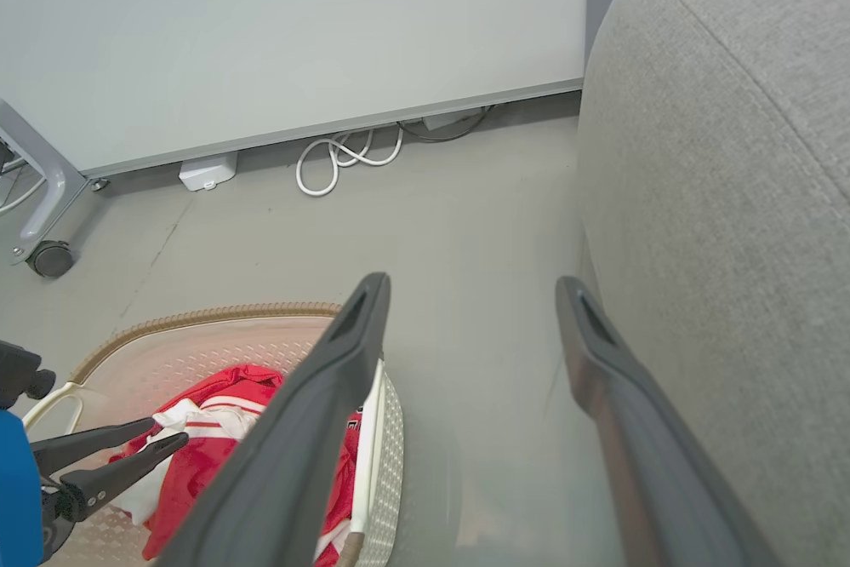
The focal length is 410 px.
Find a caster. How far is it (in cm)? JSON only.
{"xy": [48, 256], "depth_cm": 67.0}
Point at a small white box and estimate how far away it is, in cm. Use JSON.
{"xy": [208, 170], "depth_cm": 76.0}
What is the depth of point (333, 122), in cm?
69.7
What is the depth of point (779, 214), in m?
0.14
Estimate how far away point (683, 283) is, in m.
0.19
